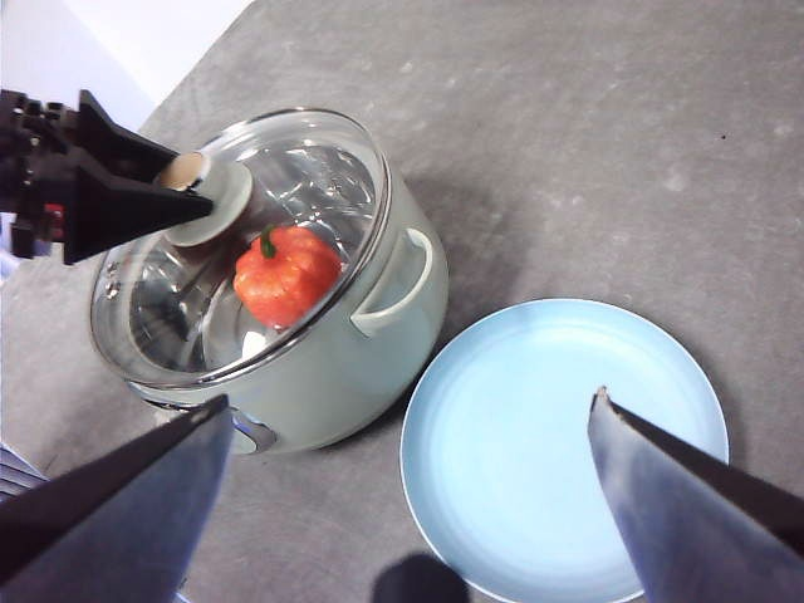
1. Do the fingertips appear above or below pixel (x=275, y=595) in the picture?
The fingertips appear above pixel (x=275, y=595) in the picture.
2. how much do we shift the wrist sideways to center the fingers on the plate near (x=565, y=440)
10.0 cm to the right, more or less.
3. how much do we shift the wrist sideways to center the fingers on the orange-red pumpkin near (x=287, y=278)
8.9 cm to the left, more or less.
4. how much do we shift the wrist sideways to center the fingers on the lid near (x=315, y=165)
7.6 cm to the left, more or less.
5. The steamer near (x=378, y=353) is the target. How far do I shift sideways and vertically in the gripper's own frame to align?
It's 2.1 cm to the left and 9.3 cm down.
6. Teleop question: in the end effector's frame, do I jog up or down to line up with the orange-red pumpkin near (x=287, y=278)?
It's down.
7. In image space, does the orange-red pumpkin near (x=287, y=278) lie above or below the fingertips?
In the image, the orange-red pumpkin near (x=287, y=278) is above the fingertips.
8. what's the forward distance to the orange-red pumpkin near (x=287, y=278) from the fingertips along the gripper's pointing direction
26.8 cm more.
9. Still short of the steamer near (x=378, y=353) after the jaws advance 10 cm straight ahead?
yes
